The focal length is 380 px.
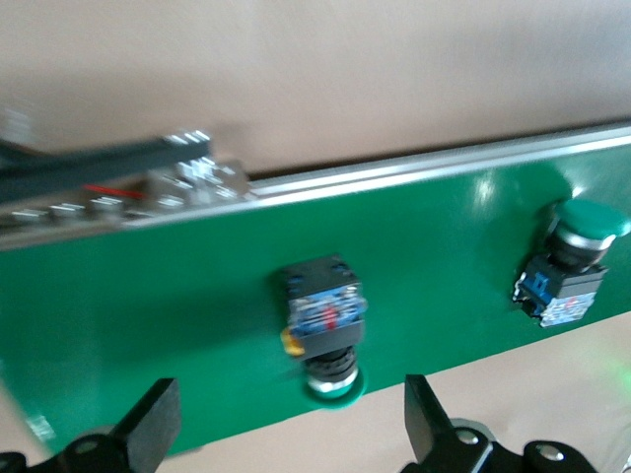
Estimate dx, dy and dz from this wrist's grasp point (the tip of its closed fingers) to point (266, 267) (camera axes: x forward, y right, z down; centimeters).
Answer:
(2.5, -1.5, -4.9)

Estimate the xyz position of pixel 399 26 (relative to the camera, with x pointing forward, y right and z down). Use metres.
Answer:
(0.224, 0.048, -0.127)

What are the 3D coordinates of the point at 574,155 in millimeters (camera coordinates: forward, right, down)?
(215, 145, -49)

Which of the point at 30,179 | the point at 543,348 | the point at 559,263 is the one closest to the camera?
the point at 30,179

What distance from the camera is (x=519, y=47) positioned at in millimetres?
253

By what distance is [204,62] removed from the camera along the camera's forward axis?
0.202 metres

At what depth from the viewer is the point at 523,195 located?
0.713ft

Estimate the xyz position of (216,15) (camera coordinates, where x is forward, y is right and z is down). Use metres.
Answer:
(0.194, -0.052, -0.116)

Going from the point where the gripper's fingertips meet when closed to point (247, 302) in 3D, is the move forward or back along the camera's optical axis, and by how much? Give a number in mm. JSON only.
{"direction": "forward", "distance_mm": 31}

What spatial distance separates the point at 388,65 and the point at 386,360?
184 millimetres

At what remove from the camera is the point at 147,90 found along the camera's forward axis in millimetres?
200

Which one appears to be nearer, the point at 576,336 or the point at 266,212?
the point at 266,212

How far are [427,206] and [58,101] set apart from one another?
19.5 cm

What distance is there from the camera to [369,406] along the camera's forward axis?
38.3cm

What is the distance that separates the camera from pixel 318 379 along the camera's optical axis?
223 mm

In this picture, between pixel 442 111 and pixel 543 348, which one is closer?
pixel 442 111

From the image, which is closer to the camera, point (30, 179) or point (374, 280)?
point (30, 179)

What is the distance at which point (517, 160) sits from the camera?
206 millimetres

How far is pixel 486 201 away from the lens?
0.212 meters

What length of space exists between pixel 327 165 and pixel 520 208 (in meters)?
0.119

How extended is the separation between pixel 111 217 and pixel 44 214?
0.026 metres

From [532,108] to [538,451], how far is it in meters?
0.258

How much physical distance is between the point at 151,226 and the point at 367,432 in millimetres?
340

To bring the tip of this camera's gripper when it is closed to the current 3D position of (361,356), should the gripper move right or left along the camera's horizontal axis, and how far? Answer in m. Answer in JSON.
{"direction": "right", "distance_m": 0.037}

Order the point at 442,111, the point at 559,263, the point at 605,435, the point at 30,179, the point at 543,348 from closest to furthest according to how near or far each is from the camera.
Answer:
the point at 30,179
the point at 559,263
the point at 442,111
the point at 543,348
the point at 605,435

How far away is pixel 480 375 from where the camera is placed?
0.417 m

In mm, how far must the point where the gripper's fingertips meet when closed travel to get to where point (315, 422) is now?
234
